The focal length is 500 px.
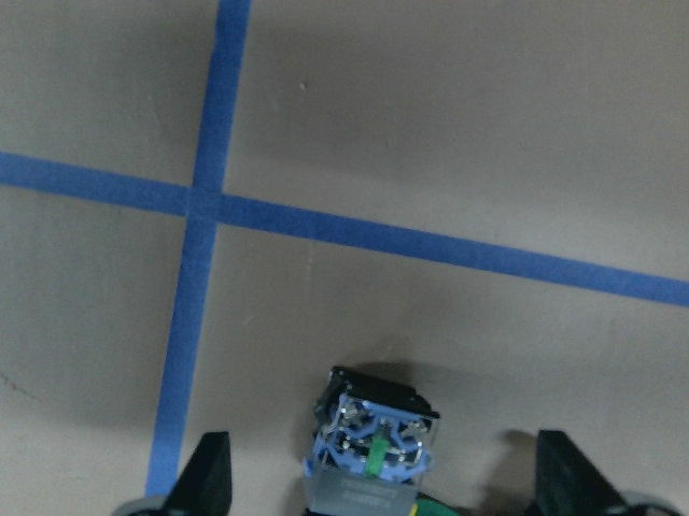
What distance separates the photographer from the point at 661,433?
8.07 inches

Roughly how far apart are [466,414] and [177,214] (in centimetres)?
12.9

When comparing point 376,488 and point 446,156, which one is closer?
point 376,488

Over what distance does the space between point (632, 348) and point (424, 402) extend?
0.092m

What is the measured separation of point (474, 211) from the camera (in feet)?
0.594

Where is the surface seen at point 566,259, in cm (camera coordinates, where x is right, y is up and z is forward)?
(8.2, -0.1, 18.9)

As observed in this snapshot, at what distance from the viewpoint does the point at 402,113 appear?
6.81 inches

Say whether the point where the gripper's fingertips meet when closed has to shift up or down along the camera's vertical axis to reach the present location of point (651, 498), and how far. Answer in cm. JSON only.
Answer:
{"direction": "down", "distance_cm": 4.3}

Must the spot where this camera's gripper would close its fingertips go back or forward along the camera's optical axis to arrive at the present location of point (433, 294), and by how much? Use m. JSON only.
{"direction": "forward", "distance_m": 0.022}

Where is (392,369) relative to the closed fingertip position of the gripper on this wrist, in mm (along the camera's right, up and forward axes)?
(4, 17, 23)

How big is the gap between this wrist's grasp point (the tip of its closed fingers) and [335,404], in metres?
0.020

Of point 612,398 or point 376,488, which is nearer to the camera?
point 376,488

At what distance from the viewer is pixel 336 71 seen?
16.8cm

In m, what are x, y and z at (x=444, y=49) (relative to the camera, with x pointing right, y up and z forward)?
(0.033, 0.072, 0.173)

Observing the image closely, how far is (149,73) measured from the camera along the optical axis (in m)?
0.160

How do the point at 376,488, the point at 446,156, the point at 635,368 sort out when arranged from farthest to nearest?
1. the point at 635,368
2. the point at 446,156
3. the point at 376,488

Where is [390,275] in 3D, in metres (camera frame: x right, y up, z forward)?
(0.015, -0.007, 0.179)

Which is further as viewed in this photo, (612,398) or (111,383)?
(612,398)

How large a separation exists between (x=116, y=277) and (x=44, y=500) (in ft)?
0.266

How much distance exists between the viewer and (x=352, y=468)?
155 millimetres

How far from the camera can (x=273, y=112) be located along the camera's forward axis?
0.166m

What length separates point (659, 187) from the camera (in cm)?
19.2

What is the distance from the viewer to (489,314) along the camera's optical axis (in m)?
0.187

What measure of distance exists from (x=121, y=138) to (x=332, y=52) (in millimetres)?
75

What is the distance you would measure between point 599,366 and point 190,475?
0.158 m

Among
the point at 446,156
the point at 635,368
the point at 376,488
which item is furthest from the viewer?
the point at 635,368

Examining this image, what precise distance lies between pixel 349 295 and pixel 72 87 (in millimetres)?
112
